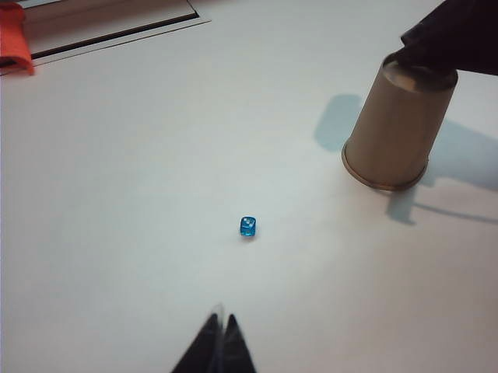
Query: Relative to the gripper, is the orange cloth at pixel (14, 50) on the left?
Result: yep
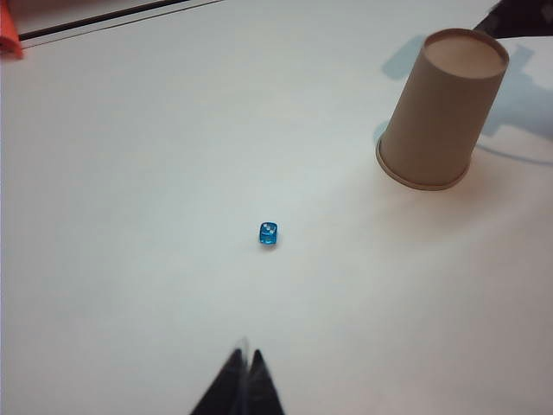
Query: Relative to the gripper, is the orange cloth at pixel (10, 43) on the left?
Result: yep
